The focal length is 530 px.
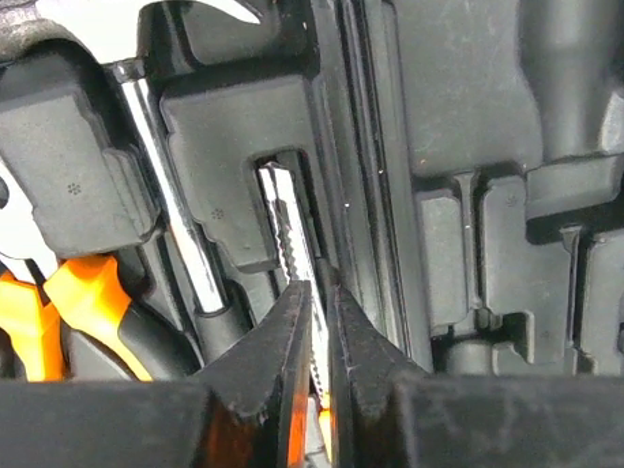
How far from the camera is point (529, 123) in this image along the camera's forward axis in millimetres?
160

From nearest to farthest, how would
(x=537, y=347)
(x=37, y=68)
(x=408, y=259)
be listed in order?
(x=37, y=68)
(x=408, y=259)
(x=537, y=347)

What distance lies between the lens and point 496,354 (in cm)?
20.3

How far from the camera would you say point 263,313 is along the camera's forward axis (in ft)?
0.63

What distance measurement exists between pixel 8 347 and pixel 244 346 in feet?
0.38

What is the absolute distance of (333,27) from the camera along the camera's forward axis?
0.410 ft

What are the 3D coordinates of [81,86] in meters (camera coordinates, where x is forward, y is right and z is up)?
(0.135, -0.058, 0.037)

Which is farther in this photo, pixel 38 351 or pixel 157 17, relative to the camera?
pixel 38 351

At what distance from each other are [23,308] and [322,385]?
10.0 cm

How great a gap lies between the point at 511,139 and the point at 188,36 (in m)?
0.10

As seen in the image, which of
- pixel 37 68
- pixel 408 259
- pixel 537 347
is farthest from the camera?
pixel 537 347

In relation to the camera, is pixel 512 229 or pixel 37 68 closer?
pixel 37 68

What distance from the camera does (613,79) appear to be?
0.15 metres

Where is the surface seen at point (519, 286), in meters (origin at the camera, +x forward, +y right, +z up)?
(0.176, 0.069, -0.017)

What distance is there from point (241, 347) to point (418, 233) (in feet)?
0.27

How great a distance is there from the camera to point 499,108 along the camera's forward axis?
0.16 meters

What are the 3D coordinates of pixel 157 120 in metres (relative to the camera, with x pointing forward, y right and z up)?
(0.143, -0.041, 0.030)

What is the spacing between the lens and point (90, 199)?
14.8 centimetres

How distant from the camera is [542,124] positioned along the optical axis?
6.35 inches

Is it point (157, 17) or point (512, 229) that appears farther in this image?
point (512, 229)

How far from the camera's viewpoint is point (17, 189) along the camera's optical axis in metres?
0.15

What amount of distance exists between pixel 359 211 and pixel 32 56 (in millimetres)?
93

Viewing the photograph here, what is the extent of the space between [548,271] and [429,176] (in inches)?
2.07
